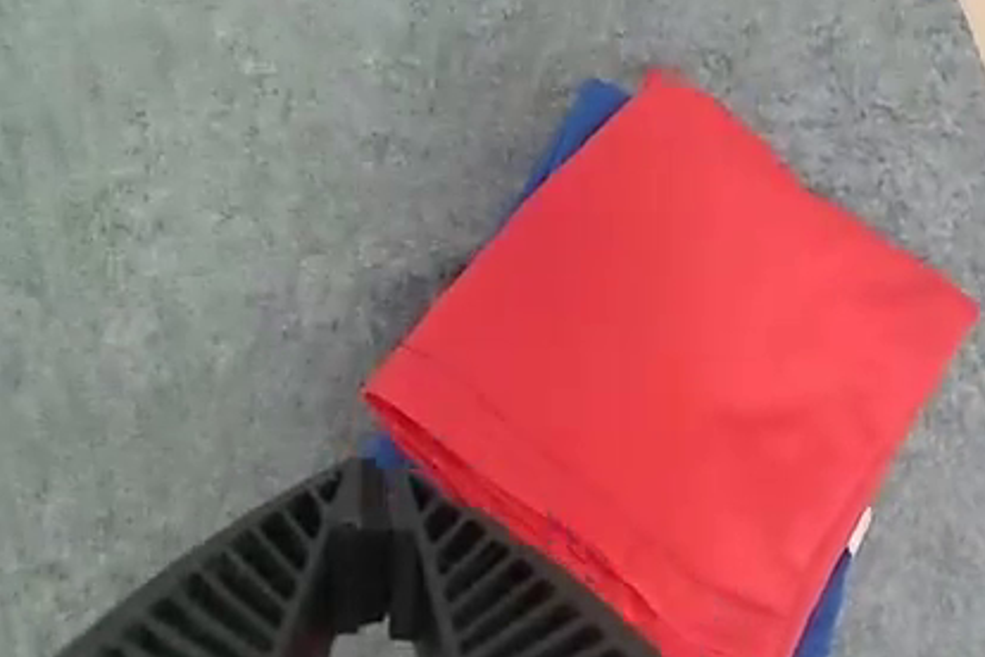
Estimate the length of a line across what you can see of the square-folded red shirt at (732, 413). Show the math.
Physical size ≈ 14.2 cm
Edge pixels: (503, 229), (857, 513)
Apparent size = √((857 - 503)² + (513 - 229)²) = 454 px
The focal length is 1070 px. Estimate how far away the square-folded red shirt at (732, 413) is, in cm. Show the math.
Depth = focal length · physical size / apparent size = 1070 · 14.2 / 454 = 33.5 cm
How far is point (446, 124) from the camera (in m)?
0.380
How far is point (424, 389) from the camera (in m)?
0.309
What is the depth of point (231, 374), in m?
0.339
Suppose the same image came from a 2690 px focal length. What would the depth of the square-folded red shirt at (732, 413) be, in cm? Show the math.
Depth = focal length · physical size / apparent size = 2690 · 14.2 / 454 = 84.1 cm
